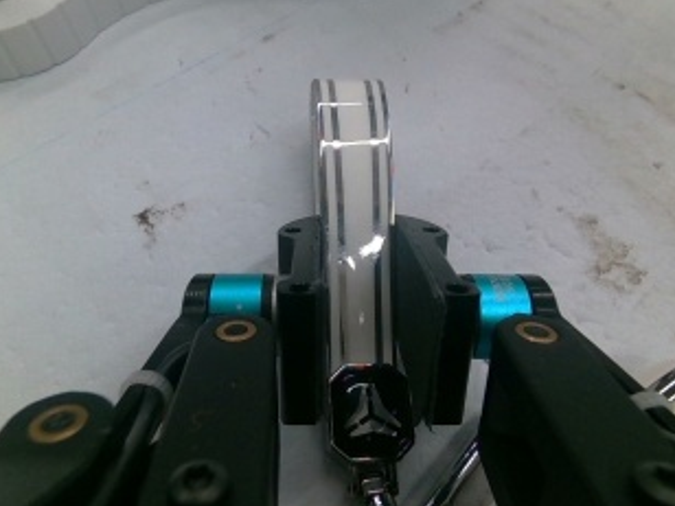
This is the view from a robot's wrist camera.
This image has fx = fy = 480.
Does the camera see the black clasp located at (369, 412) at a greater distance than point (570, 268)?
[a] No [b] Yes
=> [a]
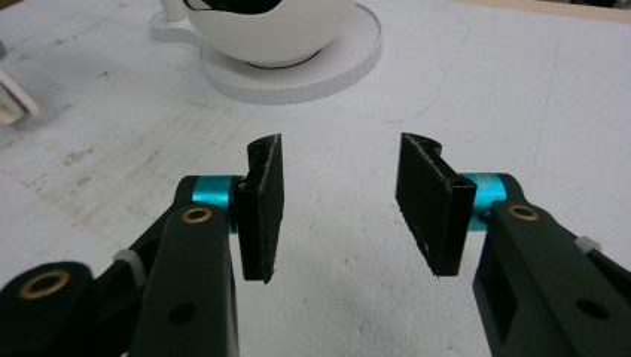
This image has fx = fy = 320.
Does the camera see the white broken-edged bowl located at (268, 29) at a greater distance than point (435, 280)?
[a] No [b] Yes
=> [b]
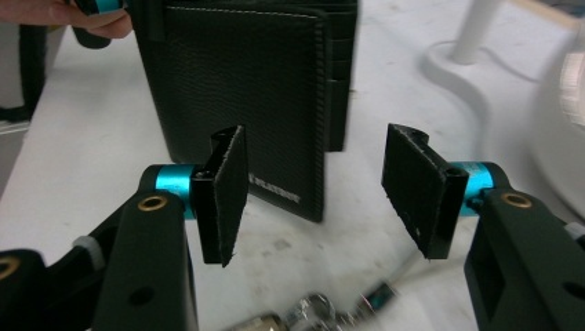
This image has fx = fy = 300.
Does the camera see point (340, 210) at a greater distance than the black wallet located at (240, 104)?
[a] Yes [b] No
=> [a]
